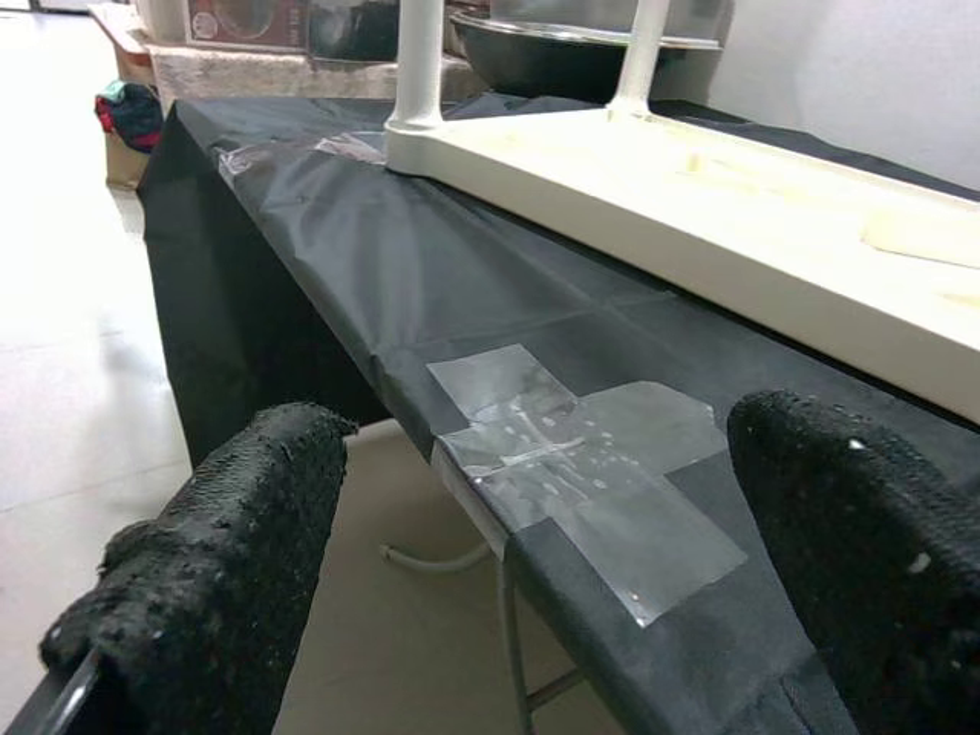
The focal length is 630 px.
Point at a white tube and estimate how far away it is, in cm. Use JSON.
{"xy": [417, 114], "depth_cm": 54.3}
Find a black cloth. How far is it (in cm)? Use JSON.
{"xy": [420, 274], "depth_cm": 39.3}
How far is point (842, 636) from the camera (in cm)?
7.3
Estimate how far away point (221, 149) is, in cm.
56.9
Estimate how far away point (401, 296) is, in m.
0.364
